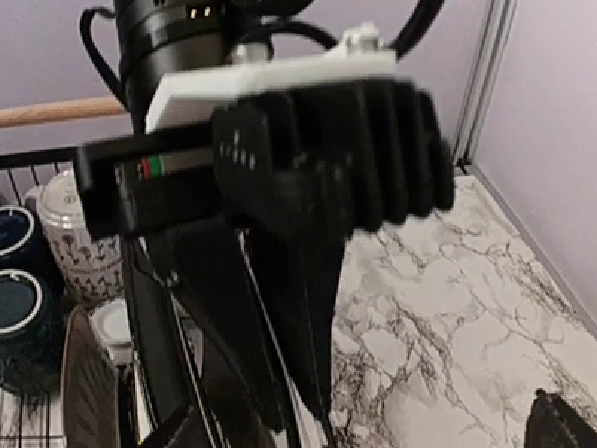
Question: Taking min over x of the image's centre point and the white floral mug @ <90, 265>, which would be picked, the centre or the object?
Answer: the object

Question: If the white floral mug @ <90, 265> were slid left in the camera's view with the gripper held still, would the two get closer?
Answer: no

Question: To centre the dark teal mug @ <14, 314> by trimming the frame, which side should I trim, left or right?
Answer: right

